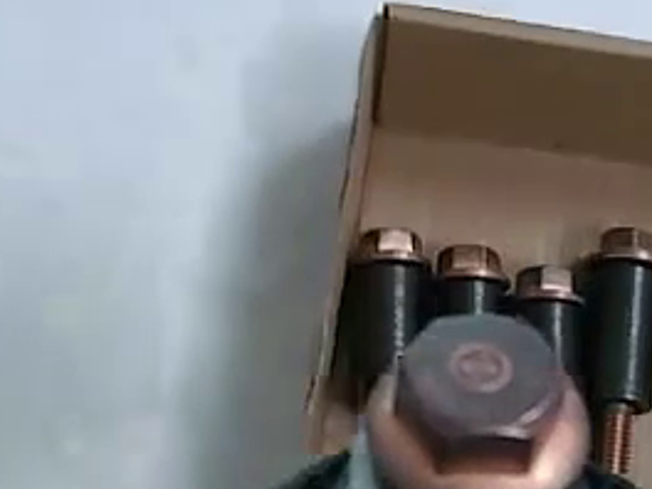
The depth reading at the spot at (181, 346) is 283 millimetres.
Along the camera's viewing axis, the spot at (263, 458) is 271 millimetres out.
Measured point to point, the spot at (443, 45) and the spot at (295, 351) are 84 millimetres apart.
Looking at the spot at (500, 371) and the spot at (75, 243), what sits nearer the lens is the spot at (500, 371).
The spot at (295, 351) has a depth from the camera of 282 millimetres.
